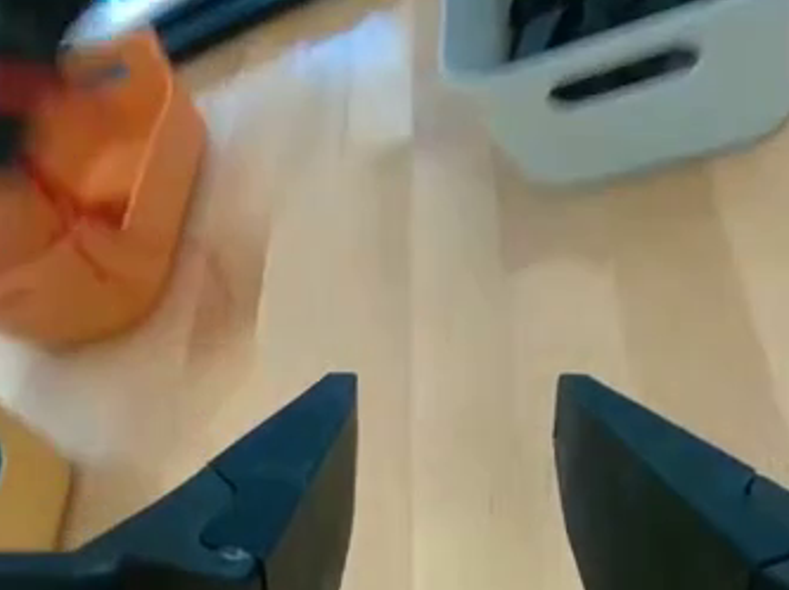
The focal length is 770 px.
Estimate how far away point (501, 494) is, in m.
0.29
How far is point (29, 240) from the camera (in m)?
0.54
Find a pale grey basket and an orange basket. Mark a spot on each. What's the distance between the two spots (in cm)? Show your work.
Pale grey basket: at (700, 110), depth ≈ 30.6 cm
Orange basket: at (48, 261), depth ≈ 40.3 cm
Gap in the image plane ≈ 30.8 cm
Depth gap = 40.3 - 30.6 = 9.7 cm
Total distance = sqrt(gap in the image plane^2 + depth gap^2) = sqrt(30.8^2 + 9.7^2) = 32.3 cm
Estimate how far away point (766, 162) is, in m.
0.31
